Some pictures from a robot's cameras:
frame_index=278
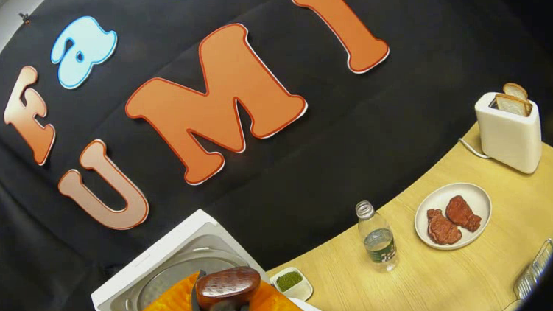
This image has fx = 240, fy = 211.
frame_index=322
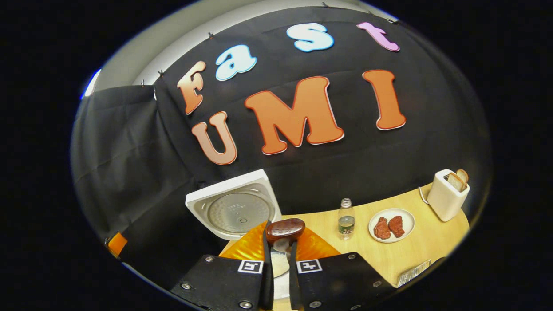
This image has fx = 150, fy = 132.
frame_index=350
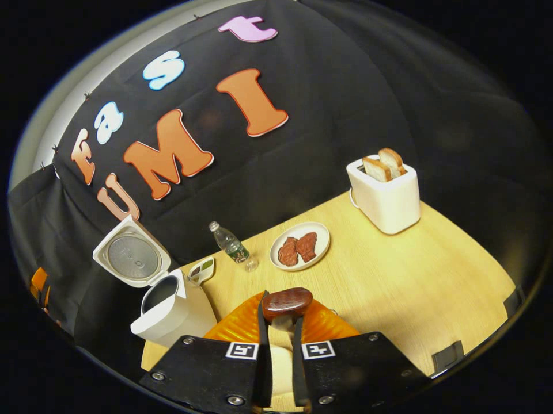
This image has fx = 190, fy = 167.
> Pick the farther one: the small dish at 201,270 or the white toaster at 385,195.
I'd go with the small dish.
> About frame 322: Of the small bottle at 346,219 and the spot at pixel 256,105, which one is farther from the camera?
The spot at pixel 256,105 is deeper.
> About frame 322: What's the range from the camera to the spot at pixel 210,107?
Looks like 65.6 centimetres.
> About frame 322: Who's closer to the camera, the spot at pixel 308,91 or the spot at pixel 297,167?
Should be the spot at pixel 308,91.
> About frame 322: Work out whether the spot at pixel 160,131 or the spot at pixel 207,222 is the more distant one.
That would be the spot at pixel 160,131.
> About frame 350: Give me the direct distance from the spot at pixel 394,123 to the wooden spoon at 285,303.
That's roughly 82.2 centimetres.
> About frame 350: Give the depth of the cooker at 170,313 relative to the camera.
It's roughly 28.5 centimetres from the lens.
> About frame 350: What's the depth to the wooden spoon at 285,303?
Looks like 9.1 centimetres.
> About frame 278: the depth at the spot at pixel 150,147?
Roughly 53.8 centimetres.
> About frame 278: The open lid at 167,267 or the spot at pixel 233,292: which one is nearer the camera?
Looks like the spot at pixel 233,292.
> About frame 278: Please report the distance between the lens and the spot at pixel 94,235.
Depth: 63.1 centimetres.
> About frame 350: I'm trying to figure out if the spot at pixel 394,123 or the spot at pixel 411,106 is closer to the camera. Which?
The spot at pixel 411,106 is nearer.
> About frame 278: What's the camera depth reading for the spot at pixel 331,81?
Looks like 56.1 centimetres.
